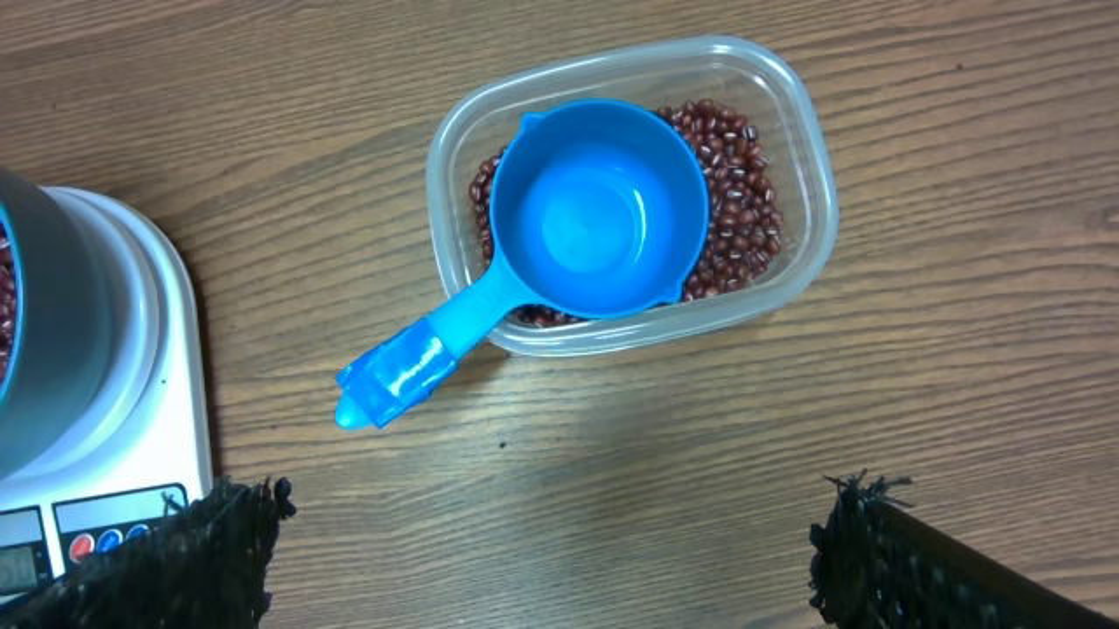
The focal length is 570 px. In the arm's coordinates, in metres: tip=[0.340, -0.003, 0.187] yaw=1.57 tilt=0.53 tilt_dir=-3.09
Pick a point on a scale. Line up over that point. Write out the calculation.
Scale: pixel (126, 469)
Spot straight below the gripper: (567, 419)
Offset right in the picture ≈ -0.217 m
Offset up in the picture ≈ -0.026 m
Picture right, in the arm's axes = (cos(yaw), sin(yaw)) = (cos(1.57), sin(1.57)) = (0.001, 1.000)
Picture up, in the arm's axes = (-sin(yaw), cos(yaw)) = (-1.000, 0.001)
Move = offset right · picture right + offset up · picture up = -0.217 · (0.001, 1.000) + (-0.026) · (-1.000, 0.001) = (0.026, -0.217) m
Target = tip + move = (0.340, -0.003) + (0.026, -0.217) = (0.366, -0.220) m
Length of the move = √(0.026² + (-0.217)²) = 0.219 m
Lined up before moving (within 0.02 m)? 0.219 ≥ 0.02, so no
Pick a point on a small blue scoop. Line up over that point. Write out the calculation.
Small blue scoop: pixel (600, 189)
Spot straight below the gripper: (567, 419)
Offset right in the picture ≈ 0.015 m
Offset up in the picture ≈ 0.109 m
Picture right, in the arm's axes = (cos(yaw), sin(yaw)) = (cos(1.57), sin(1.57)) = (0.001, 1.000)
Picture up, in the arm's axes = (-sin(yaw), cos(yaw)) = (-1.000, 0.001)
Move = offset right · picture right + offset up · picture up = 0.015 · (0.001, 1.000) + 0.109 · (-1.000, 0.001) = (-0.109, 0.015) m
Target = tip + move = (0.340, -0.003) + (-0.109, 0.015) = (0.231, 0.012) m
Length of the move = √((-0.109)² + 0.015²) = 0.110 m
Lined up before moving (within 0.02 m)? 0.110 ≥ 0.02, so no
